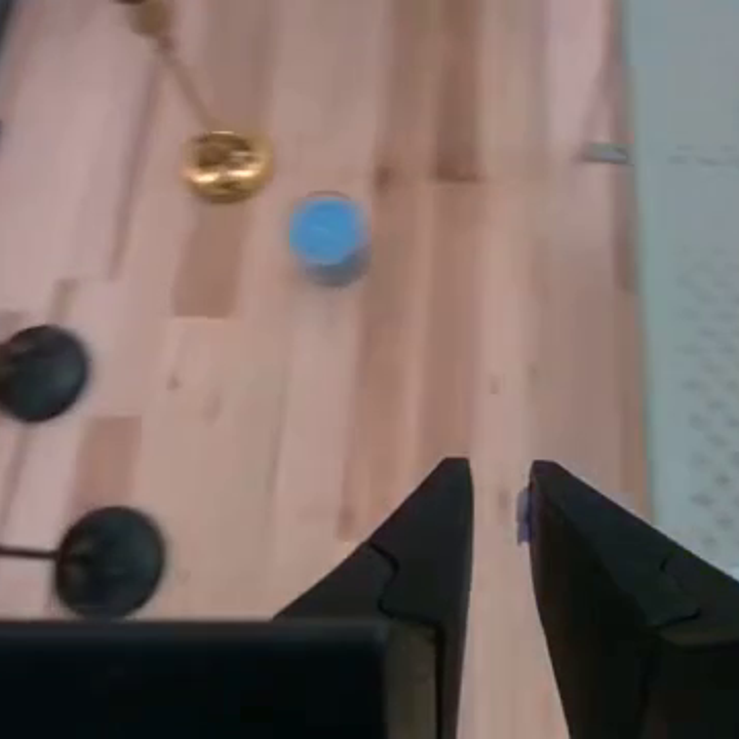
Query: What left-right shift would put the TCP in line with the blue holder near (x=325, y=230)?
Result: 8.8 cm left
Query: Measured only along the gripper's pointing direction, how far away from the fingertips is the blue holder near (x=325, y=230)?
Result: 34.9 cm
